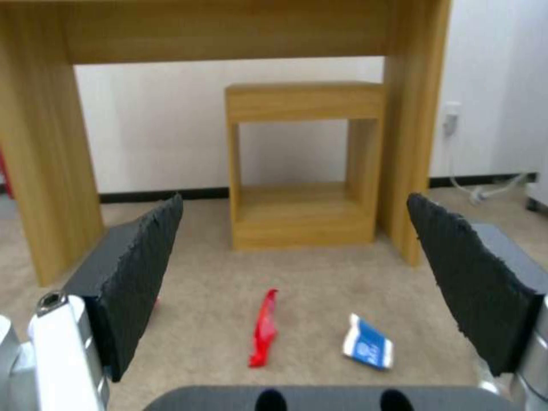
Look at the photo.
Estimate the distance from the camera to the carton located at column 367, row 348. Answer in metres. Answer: 0.67
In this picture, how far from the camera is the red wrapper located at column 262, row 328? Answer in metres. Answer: 0.73
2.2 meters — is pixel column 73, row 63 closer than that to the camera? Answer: yes
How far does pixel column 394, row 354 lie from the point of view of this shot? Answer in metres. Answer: 0.69
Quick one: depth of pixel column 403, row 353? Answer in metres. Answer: 0.69
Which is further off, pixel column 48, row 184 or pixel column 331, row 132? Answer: pixel column 331, row 132
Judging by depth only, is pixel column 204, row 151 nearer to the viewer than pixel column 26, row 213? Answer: no
